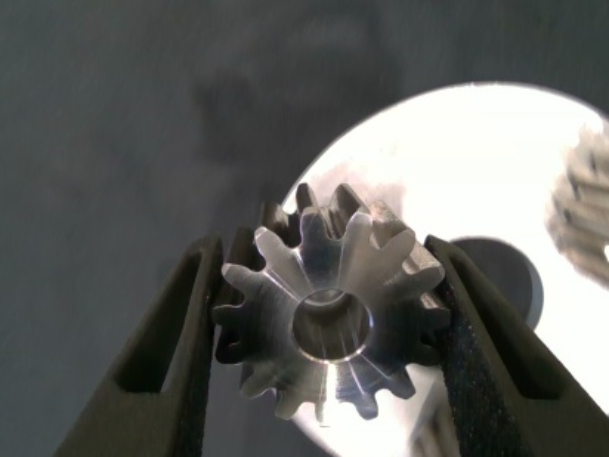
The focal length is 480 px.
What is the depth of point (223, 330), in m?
0.103
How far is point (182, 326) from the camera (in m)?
0.094
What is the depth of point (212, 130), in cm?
14.6
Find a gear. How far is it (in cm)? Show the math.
Pixel: (337, 312)
Opposite edges: (256, 396), (411, 231)
Apparent size = sqrt((411 - 256)^2 + (396 - 231)^2) = 226 px
Real size: about 4.8 cm
Depth = focal length * real size / apparent size = 480 * 4.8 / 226 = 10.2 cm
